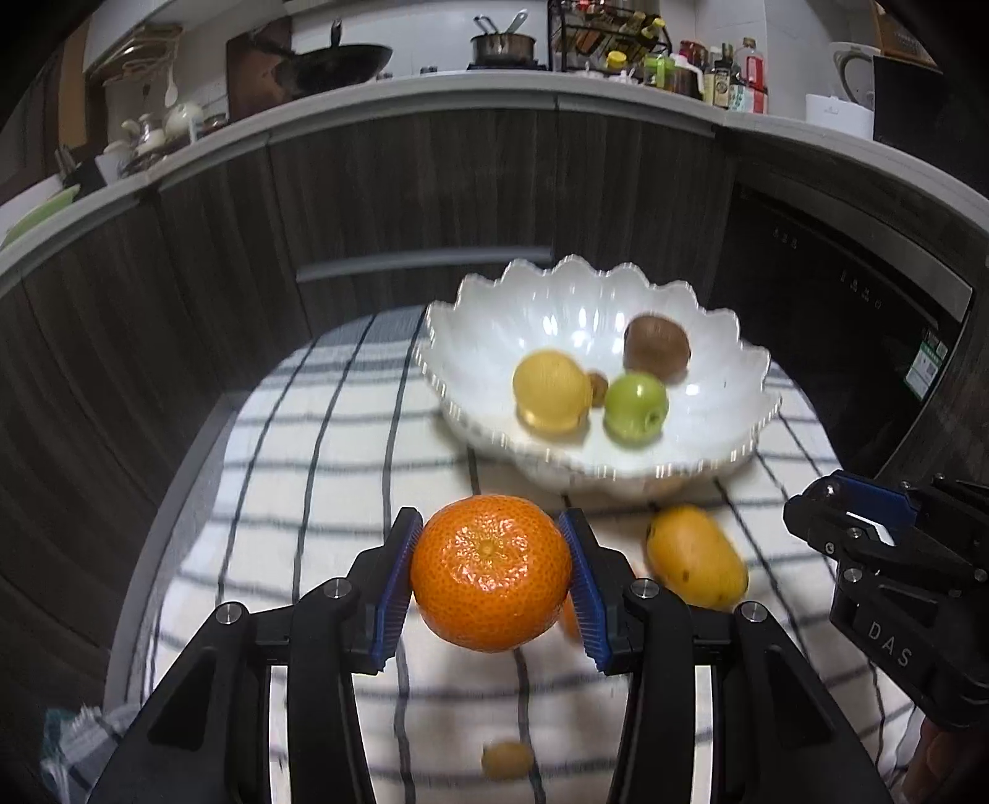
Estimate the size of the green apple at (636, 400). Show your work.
Actual span ≈ 5.2 cm
Endpoints: (636, 372), (636, 445)
Span in the image = 445 - 372 = 73 px
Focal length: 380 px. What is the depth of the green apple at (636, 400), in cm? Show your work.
Depth = focal length * actual span / span in the image = 380 * 5.2 / 73 = 27.1 cm
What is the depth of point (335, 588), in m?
0.072
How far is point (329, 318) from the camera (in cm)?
82.5
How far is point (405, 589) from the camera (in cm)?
8.8
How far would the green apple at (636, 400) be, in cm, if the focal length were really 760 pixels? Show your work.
Depth = focal length * actual span / span in the image = 760 * 5.2 / 73 = 54.1 cm
